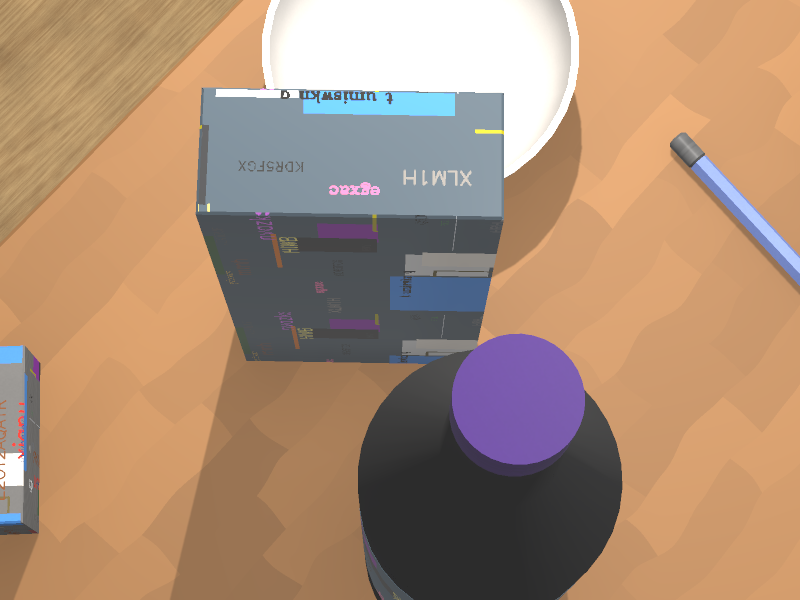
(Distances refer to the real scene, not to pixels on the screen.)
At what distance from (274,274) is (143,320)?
146 mm

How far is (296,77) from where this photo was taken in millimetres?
725

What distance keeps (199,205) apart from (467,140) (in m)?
0.081

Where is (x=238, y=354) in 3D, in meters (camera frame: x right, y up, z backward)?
(-0.064, -0.022, -0.714)

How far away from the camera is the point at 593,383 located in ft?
2.335

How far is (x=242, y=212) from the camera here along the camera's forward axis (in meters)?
0.523

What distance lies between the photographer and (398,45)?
74.3 centimetres

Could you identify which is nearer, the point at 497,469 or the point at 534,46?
the point at 497,469

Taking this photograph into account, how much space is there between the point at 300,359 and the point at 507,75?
5.73 inches

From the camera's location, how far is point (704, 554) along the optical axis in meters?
0.695

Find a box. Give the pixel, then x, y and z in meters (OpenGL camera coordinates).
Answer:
(352, 219), at (-0.014, 0.024, -0.525)

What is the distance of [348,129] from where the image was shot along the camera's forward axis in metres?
0.529

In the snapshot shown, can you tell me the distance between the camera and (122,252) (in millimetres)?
724

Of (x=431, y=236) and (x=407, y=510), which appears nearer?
(x=407, y=510)

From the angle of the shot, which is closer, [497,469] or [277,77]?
[497,469]

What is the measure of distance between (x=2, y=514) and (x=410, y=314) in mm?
171

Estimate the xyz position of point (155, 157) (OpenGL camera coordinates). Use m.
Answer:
(-0.100, 0.058, -0.734)

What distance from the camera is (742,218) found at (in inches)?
28.46
